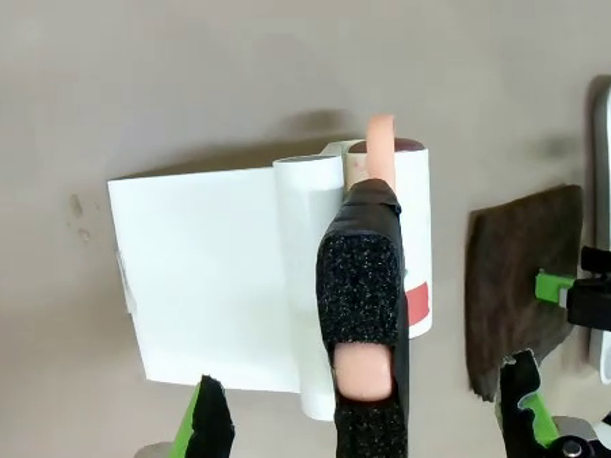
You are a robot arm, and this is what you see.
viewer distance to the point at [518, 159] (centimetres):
38
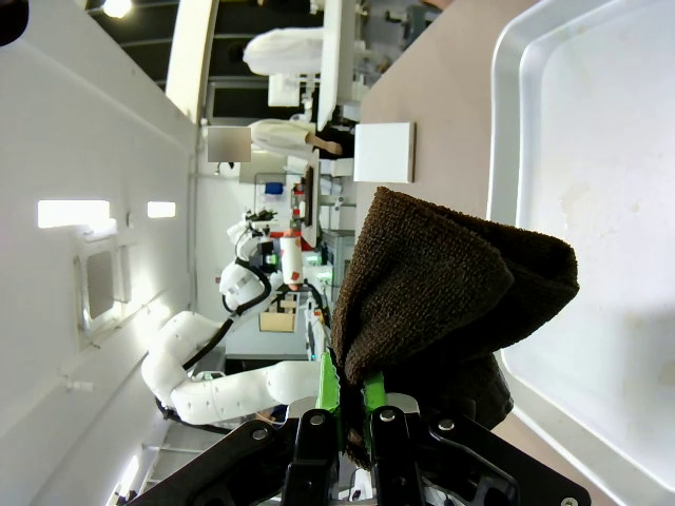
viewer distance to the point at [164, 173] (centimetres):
425
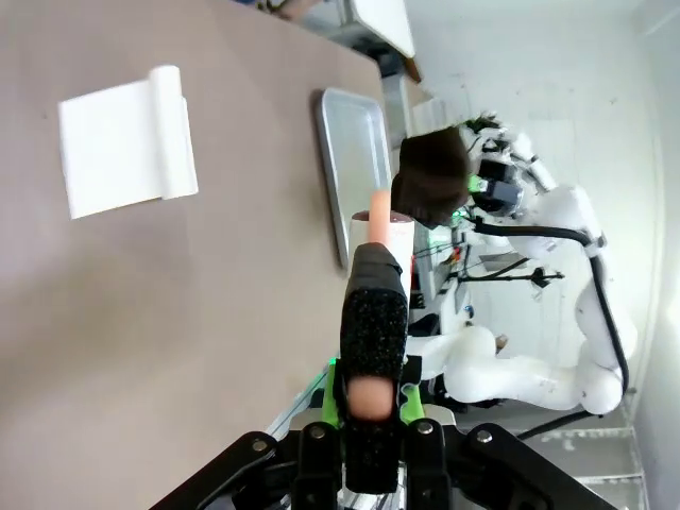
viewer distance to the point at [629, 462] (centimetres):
252
